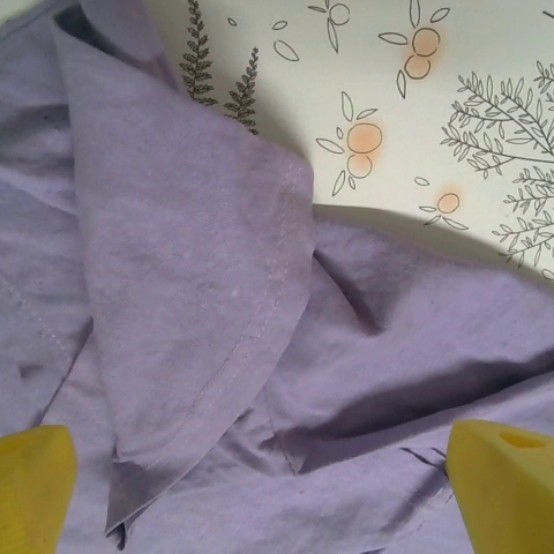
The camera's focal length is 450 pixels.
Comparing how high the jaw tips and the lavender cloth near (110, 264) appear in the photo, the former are lower.
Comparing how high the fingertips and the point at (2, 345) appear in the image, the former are lower.
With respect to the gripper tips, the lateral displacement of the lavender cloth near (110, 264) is 48mm to the left.
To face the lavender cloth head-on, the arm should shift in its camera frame up.
